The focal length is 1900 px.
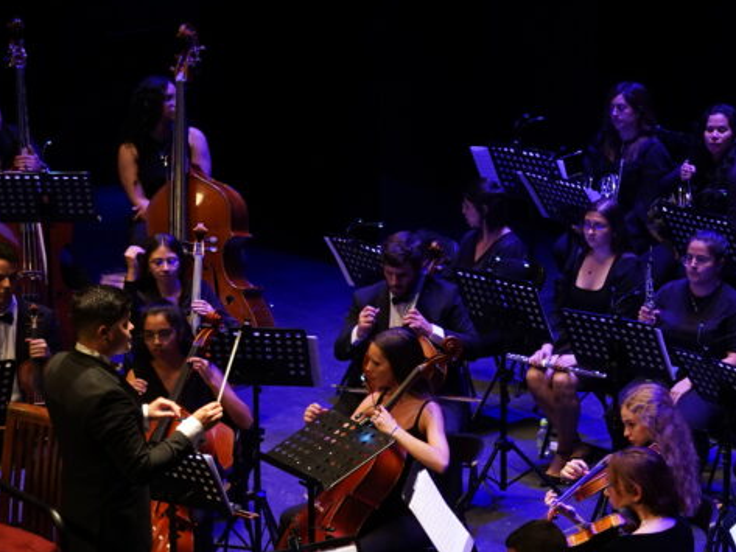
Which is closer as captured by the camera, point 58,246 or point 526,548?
point 526,548

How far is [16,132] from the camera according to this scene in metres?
11.1

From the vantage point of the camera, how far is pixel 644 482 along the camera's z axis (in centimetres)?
636

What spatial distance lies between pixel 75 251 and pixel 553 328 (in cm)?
505

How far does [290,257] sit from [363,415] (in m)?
6.69

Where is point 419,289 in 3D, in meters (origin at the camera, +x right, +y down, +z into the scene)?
(0.25, 0.07, 9.26)

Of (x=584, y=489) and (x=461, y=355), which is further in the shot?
(x=461, y=355)

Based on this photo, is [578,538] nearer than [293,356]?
Yes

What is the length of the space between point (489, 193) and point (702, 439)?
6.42 feet

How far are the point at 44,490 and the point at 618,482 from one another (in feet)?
8.32

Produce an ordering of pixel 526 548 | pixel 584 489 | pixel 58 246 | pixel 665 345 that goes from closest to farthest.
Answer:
pixel 526 548, pixel 584 489, pixel 665 345, pixel 58 246

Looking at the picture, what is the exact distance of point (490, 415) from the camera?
10.6 m

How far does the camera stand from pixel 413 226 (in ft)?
46.4

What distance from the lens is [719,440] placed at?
9.12m

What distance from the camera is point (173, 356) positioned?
26.6ft

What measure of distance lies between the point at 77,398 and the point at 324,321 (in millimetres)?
6266

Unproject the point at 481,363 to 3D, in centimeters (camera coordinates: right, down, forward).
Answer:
(70, 54, 1170)

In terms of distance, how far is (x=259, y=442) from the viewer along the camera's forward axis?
8.62 meters

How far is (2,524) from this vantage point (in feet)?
25.6

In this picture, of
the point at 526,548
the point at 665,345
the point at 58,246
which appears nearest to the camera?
the point at 526,548

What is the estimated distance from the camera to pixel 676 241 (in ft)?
33.5

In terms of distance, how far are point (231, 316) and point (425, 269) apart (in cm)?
101

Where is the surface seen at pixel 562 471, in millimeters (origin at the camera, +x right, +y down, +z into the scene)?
(861, 867, 8359)
